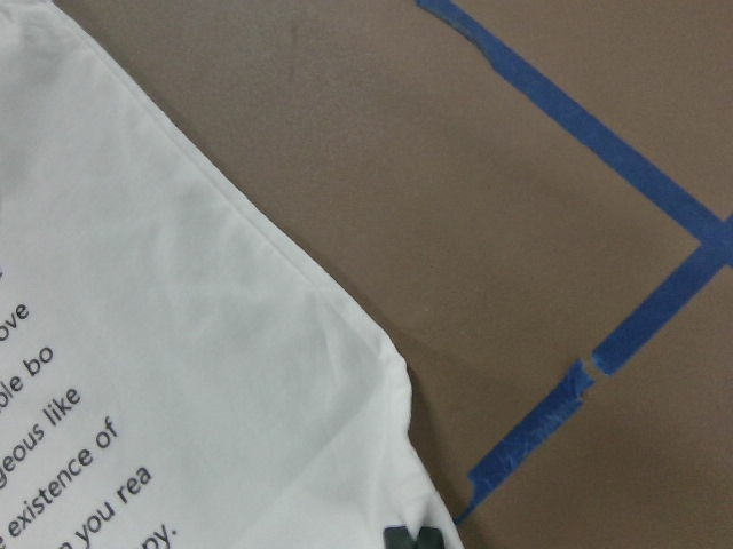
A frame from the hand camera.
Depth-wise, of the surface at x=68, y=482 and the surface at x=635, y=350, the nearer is the surface at x=635, y=350.
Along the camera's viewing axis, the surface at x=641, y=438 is seventeen centimetres out.
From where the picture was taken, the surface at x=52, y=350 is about twenty-one centimetres away.
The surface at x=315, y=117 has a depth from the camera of twenty-one centimetres.
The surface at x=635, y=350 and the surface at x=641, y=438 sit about three centimetres from each other.
